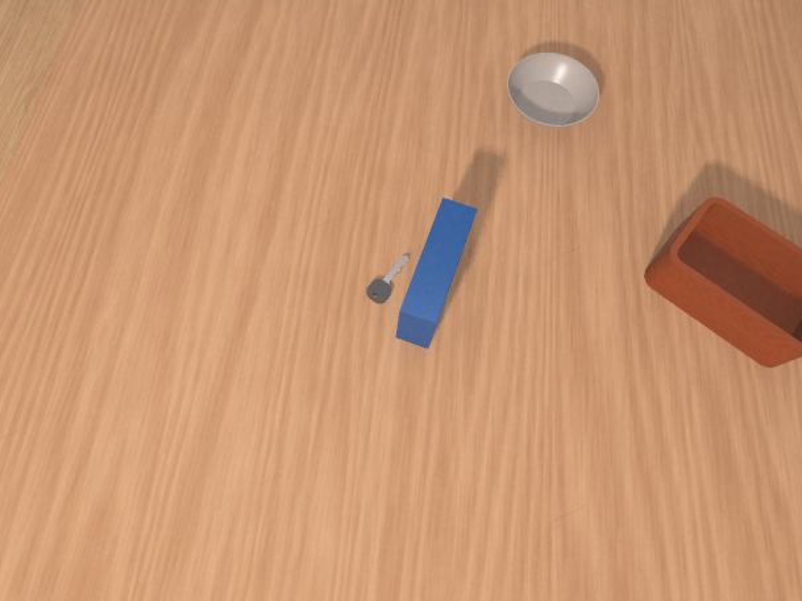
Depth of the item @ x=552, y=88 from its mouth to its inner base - 2.0cm
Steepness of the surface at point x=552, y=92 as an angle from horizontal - 0°
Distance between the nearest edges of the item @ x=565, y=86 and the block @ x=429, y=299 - 12.6cm
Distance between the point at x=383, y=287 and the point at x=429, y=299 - 7.4cm
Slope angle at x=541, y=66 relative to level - 54°
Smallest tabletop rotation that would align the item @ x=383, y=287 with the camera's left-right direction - 53°
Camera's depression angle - 69°
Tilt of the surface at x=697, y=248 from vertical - 90°
